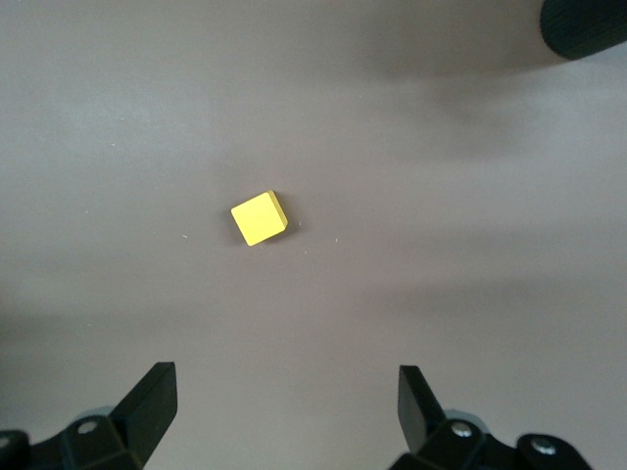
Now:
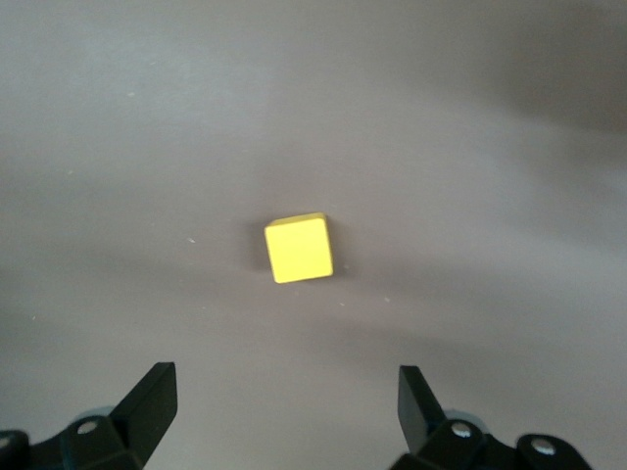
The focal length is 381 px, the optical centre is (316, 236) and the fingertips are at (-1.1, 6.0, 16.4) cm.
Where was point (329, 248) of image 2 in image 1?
[279, 211]
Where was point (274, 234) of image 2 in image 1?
[238, 212]
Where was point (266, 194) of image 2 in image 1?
[228, 187]
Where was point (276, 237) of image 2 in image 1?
[240, 213]
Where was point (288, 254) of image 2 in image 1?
[251, 223]
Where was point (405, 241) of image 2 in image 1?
[337, 193]
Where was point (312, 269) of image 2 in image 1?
[270, 229]
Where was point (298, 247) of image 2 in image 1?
[258, 216]
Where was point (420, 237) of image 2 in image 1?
[347, 188]
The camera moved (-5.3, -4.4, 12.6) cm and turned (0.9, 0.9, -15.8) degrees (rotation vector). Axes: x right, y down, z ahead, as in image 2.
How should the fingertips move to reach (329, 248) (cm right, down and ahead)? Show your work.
In image 1: (279, 211)
Lens distortion: small
With the camera's turn undone = (279, 211) rotated by (-0.9, -0.9, 15.8) degrees = (280, 207)
Shift in x = 280 - 329 = -49 px
Pixels from centre = 280 - 316 = -36 px
Depth = (focal length * move right - pixels from centre * move ahead) / shift = (381 * (-5.3) - (-36) * 12.6) / (-49) = (-2019.3 - (-453.6)) / (-49) = -1565.7 / (-49) = 32.0 cm
Right of the camera = (x - centre x) * depth / focal length = (329 - 316) * 32.0 / 381 = 1.1 cm
Down from the camera = (y - centre y) * depth / focal length = (248 - 236) * 32.0 / 381 = 1.0 cm
From the fingertips = (right, down, depth) - fingertips = (1.1, 1.0, 32.0) - (-1.1, 6.0, 16.4) = (2.2, -5.0, 15.6) cm
Would the fingertips close on that exact spot? no
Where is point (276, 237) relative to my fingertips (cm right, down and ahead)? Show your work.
In image 1: (240, 213)
Lens distortion: small
With the camera's turn undone = (240, 213) rotated by (-0.9, -0.9, 15.8) degrees = (242, 198)
Shift in y = 198 - 237 = -39 px
Pixels from centre = 198 - 236 = -38 px
Depth = (focal length * move down - pixels from centre * move ahead) / shift = (381 * (-4.4) - (-38) * 12.6) / (-39) = (-1676.4 - (-478.8)) / (-39) = -1197.6 / (-39) = 30.7 cm
Right of the camera = (x - centre x) * depth / focal length = (276 - 316) * 30.7 / 381 = -3.2 cm
Down from the camera = (y - centre y) * depth / focal length = (237 - 236) * 30.7 / 381 = 0.1 cm
From the fingertips = (right, down, depth) - fingertips = (-3.2, 0.1, 30.7) - (-1.1, 6.0, 16.4) = (-2.1, -5.9, 14.3) cm
Would the fingertips close on that exact spot? no
